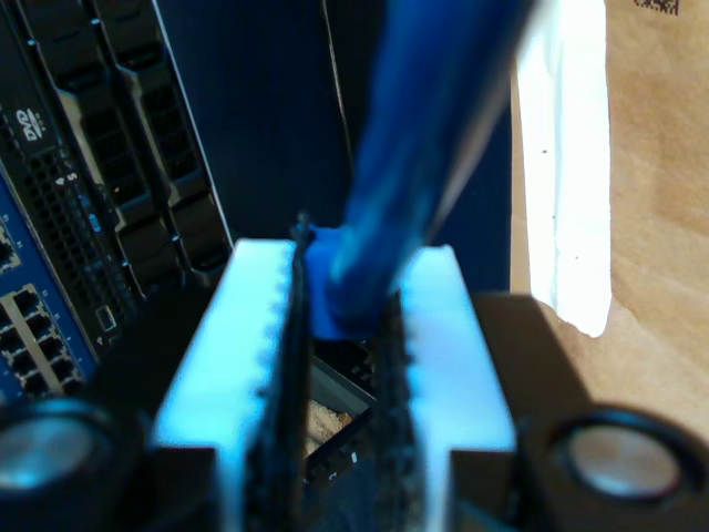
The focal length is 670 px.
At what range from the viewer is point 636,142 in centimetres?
24.9

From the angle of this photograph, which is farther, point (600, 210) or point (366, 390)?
point (366, 390)

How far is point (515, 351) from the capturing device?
3.27 inches

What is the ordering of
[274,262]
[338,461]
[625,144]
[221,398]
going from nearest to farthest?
[221,398] → [274,262] → [625,144] → [338,461]

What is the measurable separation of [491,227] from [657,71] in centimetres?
13.2

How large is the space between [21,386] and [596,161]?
300 millimetres

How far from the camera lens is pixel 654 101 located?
0.766 feet

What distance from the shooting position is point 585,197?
0.929 feet

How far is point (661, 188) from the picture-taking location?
252 mm

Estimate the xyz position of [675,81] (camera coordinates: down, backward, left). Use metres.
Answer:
(-0.060, -0.223, -0.103)

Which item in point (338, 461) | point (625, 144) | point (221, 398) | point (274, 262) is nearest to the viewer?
point (221, 398)

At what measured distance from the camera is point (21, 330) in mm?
339

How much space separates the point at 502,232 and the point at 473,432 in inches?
10.97

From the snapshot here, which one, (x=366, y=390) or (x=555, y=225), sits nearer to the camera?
(x=555, y=225)

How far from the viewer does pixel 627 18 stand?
0.733 ft

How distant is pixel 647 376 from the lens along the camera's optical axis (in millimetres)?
306

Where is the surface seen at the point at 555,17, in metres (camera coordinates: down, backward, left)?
(-0.090, -0.248, -0.070)

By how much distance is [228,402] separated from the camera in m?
0.073

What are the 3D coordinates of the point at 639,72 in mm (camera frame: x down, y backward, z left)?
(-65, -231, -94)

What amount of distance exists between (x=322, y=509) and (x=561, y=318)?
25.4cm

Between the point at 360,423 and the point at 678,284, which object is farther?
the point at 360,423

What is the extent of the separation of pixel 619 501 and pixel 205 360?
4.7 centimetres

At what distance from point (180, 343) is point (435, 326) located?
0.106 ft
